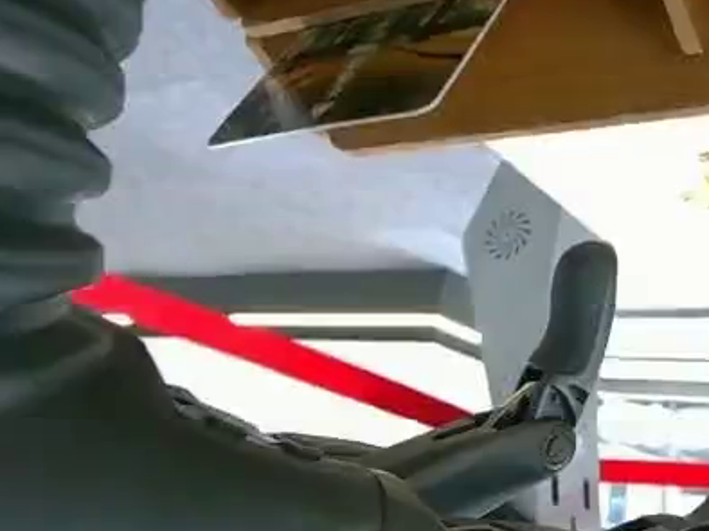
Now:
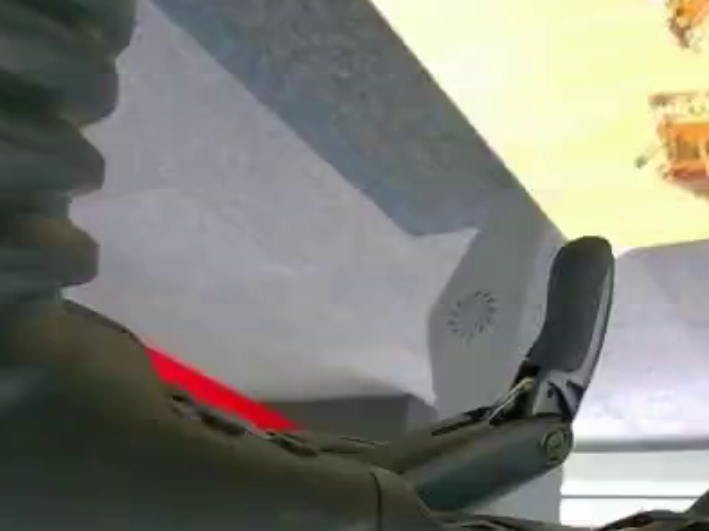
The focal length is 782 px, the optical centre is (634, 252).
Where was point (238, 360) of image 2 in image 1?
[278, 239]
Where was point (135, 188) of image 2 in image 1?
[161, 83]
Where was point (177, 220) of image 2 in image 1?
[206, 114]
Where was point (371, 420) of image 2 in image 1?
[410, 293]
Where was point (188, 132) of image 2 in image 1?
[208, 32]
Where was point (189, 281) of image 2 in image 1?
[225, 170]
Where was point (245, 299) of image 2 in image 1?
[280, 185]
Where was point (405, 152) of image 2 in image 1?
hidden
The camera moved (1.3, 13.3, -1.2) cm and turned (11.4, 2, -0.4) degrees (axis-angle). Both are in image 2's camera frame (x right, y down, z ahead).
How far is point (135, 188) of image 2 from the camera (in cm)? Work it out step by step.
In image 1: (161, 83)
Lens distortion: small
With the camera's turn undone = (161, 83) rotated by (-11.4, -2, 0.4) degrees = (135, 236)
Shift in y = 236 - 188 = 48 px
Pixels from centre = 236 - 252 = -16 px
Depth = (focal length · move down - pixels from centre · move ahead) / shift = (782 · 13.3 - (-16) · (-1.2)) / 48 = (10400.6 - 19.2) / 48 = 10381.4 / 48 = 216.3 cm
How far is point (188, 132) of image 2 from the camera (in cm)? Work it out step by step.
In image 1: (208, 32)
Lens distortion: small
With the camera's turn undone = (208, 32) rotated by (-11.4, -2, 0.4) degrees = (189, 187)
Shift in y = 187 - 132 = 55 px
Pixels from centre = 187 - 252 = -65 px
Depth = (focal length · move down - pixels from centre · move ahead) / shift = (782 · 13.3 - (-65) · (-1.2)) / 55 = (10400.6 - 78) / 55 = 10322.6 / 55 = 187.7 cm
